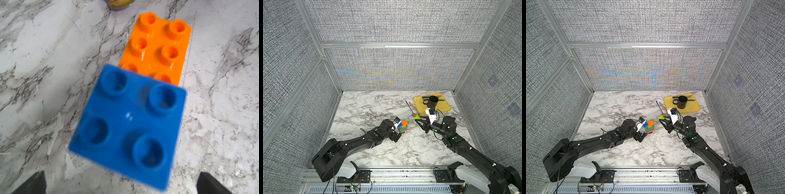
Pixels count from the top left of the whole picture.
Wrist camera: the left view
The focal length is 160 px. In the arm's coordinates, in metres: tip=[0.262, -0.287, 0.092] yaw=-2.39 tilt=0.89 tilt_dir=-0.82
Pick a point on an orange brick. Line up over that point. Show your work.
Orange brick: at (156, 44)
Where the gripper would land: (119, 173)
Offset right in the picture: about 0.019 m
Offset up in the picture: about 0.059 m
Picture right, in the arm's axes = (cos(yaw), sin(yaw)) = (cos(-2.39), sin(-2.39)) = (-0.731, -0.683)
Picture up, in the arm's axes = (-sin(yaw), cos(yaw)) = (0.683, -0.731)
Move = offset right * picture right + offset up * picture up = 0.019 * (-0.731, -0.683) + 0.059 * (0.683, -0.731) = (0.026, -0.056) m
New position = tip + move = (0.262, -0.287) + (0.026, -0.056) = (0.288, -0.343) m
Distance to move = sqrt(0.026^2 + (-0.056)^2) = 0.062 m
Lined up before moving (within 0.02 m)? 0.062 >= 0.02, so no
